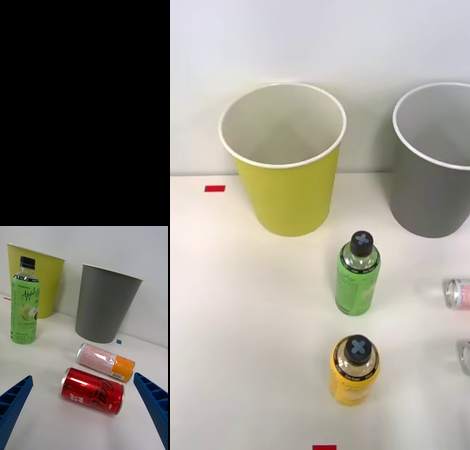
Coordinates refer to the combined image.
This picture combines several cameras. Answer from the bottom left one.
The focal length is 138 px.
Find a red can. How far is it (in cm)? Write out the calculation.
Position in the image: (92, 390)
Endpoints: (61, 380), (123, 401)
Apparent span = √((123 − 61)² + (401 − 380)²) = 65 px
Physical span ≈ 10.5 cm
Depth = focal length × physical span ÷ apparent span = 138 × 10.5 ÷ 65 = 22.3 cm
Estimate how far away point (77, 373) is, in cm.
24.0
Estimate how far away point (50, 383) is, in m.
0.272
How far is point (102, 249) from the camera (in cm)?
51.7
